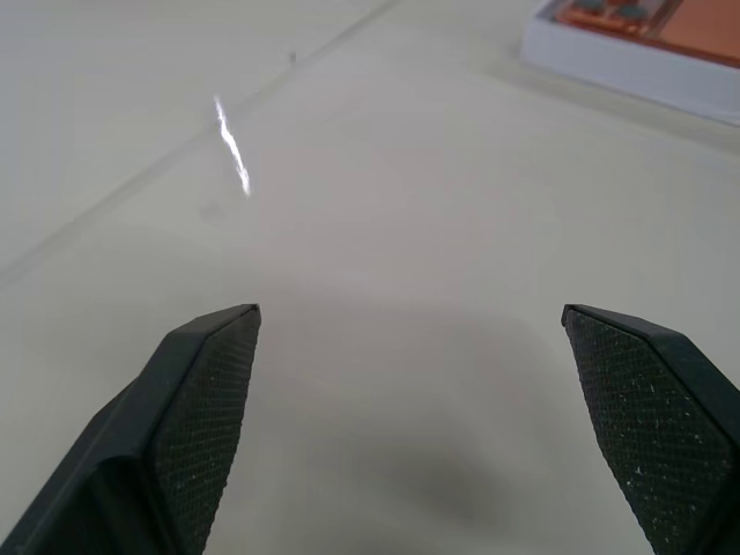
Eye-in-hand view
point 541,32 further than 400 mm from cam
No.
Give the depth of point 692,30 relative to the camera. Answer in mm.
Looks like 198 mm.
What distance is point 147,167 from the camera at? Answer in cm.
18.8 cm.
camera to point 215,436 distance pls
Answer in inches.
2.9 in or so.
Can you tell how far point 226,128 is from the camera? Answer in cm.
Around 20.1 cm.
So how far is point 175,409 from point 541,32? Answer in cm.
23.1 cm or so.
